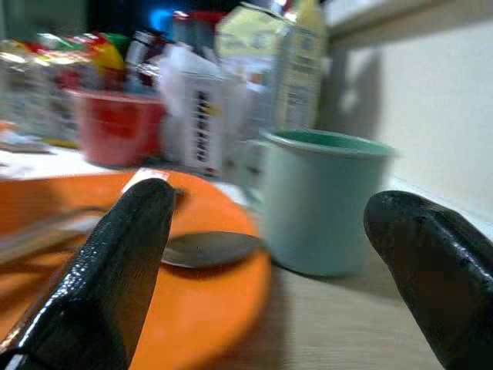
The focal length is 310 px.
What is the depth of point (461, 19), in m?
0.252
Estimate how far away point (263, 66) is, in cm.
38.5
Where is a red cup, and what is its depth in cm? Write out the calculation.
Pixel: (119, 123)
Opposite edges: (78, 127), (158, 131)
Apparent size = sqrt((158 - 78)^2 + (131 - 127)^2) = 80 px
Actual size ≈ 9.6 cm
Depth = focal length * actual size / apparent size = 310 * 9.6 / 80 = 37.2 cm
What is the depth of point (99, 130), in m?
0.364
